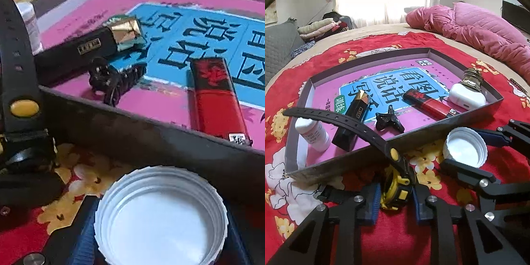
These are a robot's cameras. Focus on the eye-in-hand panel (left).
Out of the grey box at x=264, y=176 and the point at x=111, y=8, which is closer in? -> grey box at x=264, y=176
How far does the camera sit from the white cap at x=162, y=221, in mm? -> 114
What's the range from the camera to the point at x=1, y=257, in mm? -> 118
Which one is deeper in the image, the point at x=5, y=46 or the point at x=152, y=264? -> point at x=5, y=46
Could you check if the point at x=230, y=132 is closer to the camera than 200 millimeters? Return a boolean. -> true
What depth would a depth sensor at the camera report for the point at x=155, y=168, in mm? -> 121
